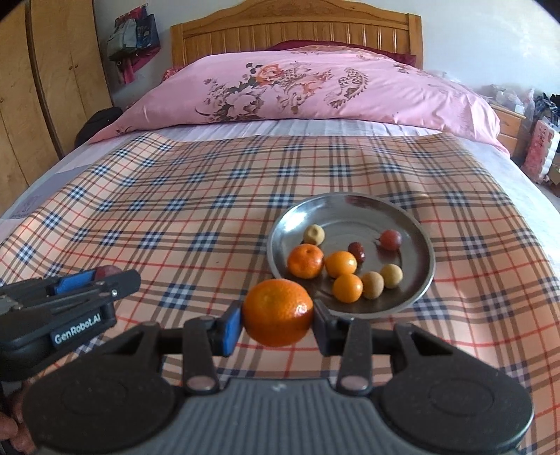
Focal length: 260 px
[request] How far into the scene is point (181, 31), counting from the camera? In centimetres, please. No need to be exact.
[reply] 147 centimetres.
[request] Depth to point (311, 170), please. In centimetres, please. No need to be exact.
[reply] Point (311, 170) sits about 49 centimetres away.
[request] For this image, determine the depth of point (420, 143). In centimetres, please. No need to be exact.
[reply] About 56 centimetres.
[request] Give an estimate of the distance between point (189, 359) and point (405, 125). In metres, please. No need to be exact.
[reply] The distance is about 0.92 metres.
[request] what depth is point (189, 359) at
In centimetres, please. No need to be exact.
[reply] Approximately 6 centimetres.
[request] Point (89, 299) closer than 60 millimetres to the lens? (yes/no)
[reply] no
